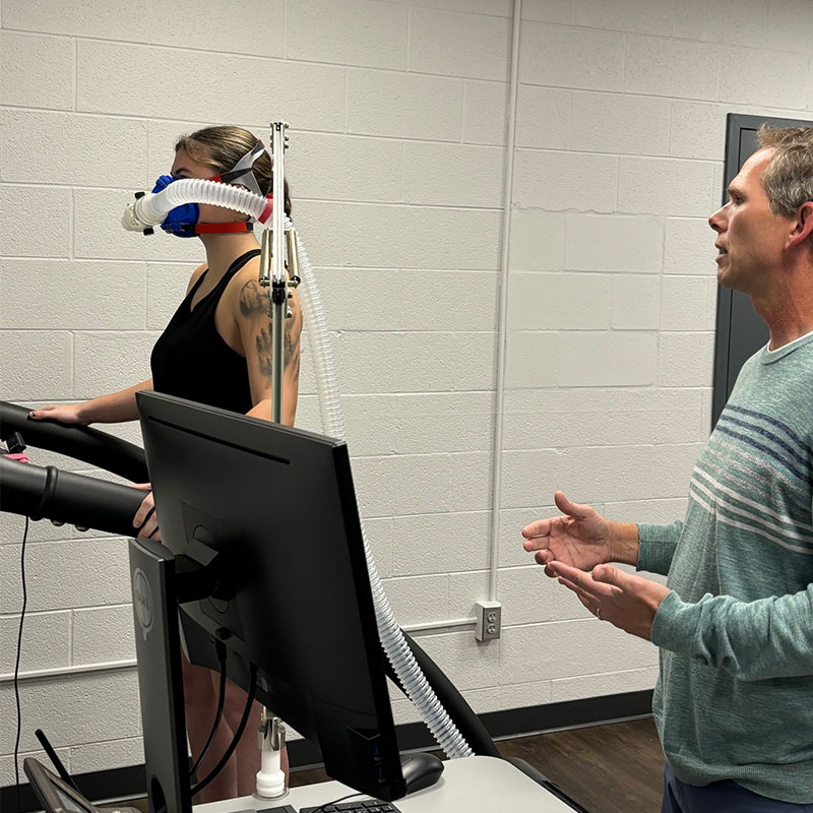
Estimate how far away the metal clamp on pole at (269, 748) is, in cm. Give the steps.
Opposite edges: (271, 712), (264, 799)
Real size ~ 11.6 cm
Size in the image = sqrt((271 - 264)**2 + (799 - 712)**2) = 87 px
Focal length ~ 1000 px
Depth = focal length * real size / size in the image = 1000 * 11.6 / 87 = 133.3 cm
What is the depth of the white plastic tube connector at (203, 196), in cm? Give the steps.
Opposite edges: (124, 211), (272, 200)
Real size ~ 24.5 cm
Size in the image = sqrt((272 - 124)**2 + (211 - 200)**2) = 148 px
Depth = focal length * real size / size in the image = 1000 * 24.5 / 148 = 165.5 cm
